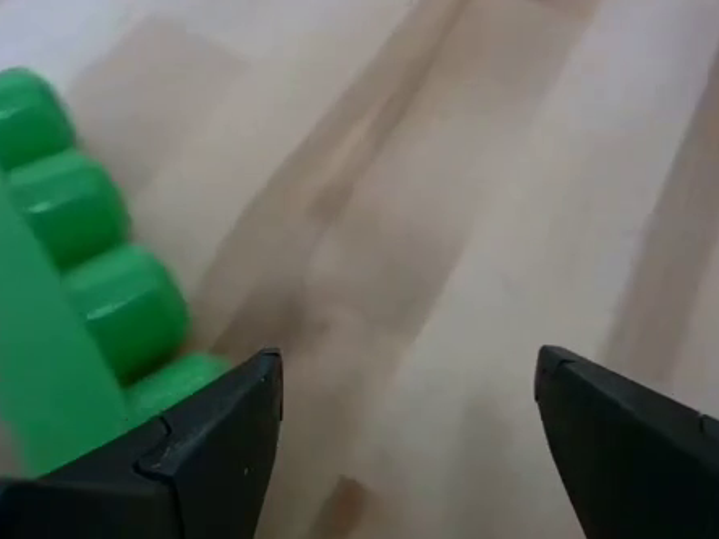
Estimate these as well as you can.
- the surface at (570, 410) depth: 0.09 meters
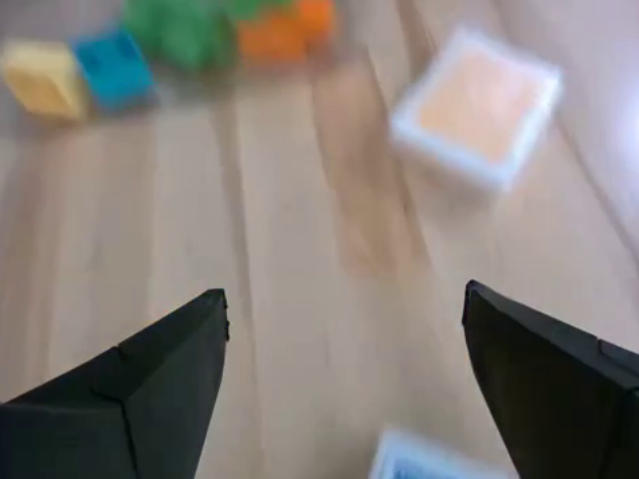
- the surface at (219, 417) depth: 0.18 meters
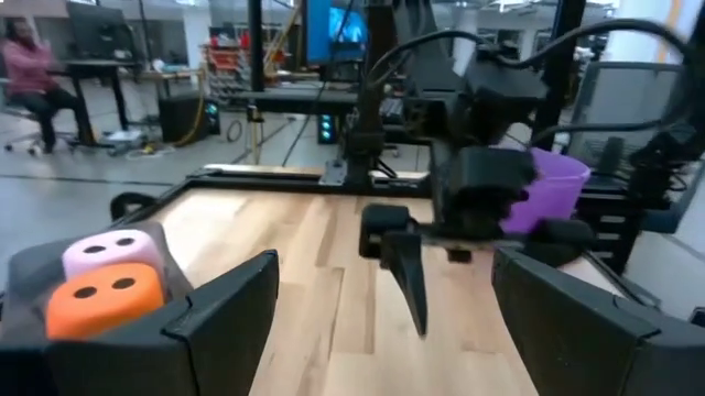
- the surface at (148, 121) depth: 4.53 meters
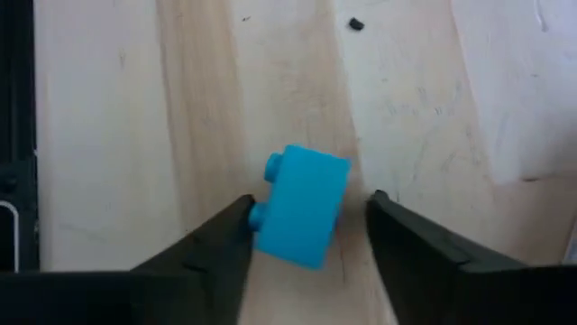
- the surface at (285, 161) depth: 0.08 meters
